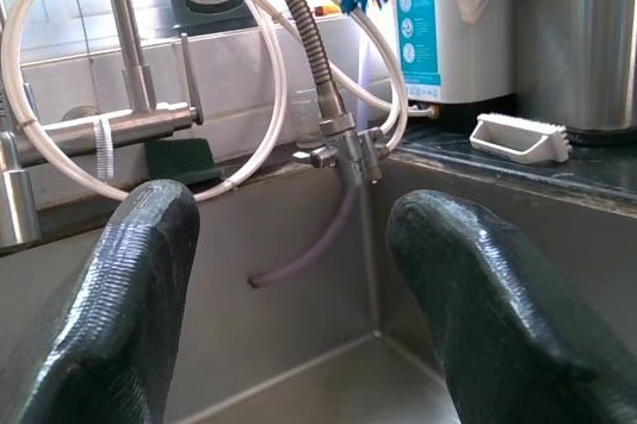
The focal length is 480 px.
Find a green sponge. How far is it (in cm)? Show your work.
Pixel: (181, 160)
Endpoints: (147, 163), (213, 161)
Apparent span = sqrt((213 - 147)**2 + (163 - 161)**2) = 66 px
True span ~ 6.0 cm
Depth = focal length * true span / apparent span = 480 * 6.0 / 66 = 43.6 cm
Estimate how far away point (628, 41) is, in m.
0.34
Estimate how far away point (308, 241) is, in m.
0.48
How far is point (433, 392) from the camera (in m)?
0.45
